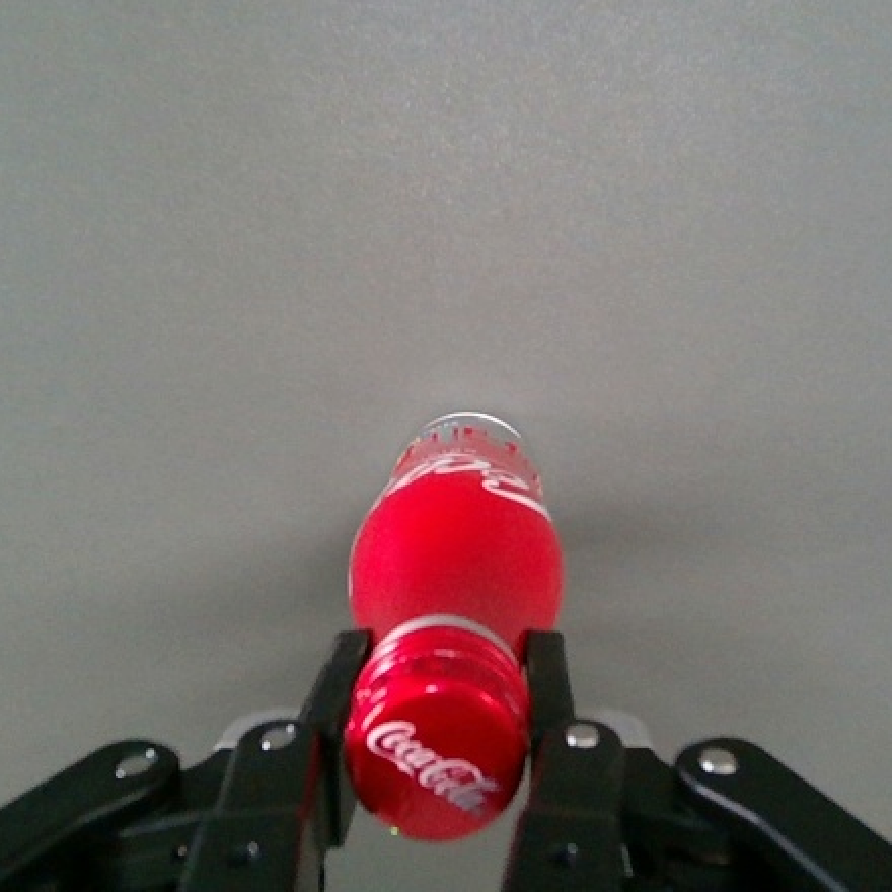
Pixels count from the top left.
Hey, how wide's the red cap, in millimetres?
Answer:
The red cap has a width of 24 mm.
What depth does the camera see the bottle at, in millimetres?
Answer:
From where the picture was taken, the bottle is about 149 mm away.
how far away is the red cap @ (434, 740) from the bottle @ (459, 566)
Measure in millimetres.
Answer:
The actual distance between the bottle @ (459, 566) and the red cap @ (434, 740) is close to 46 mm.
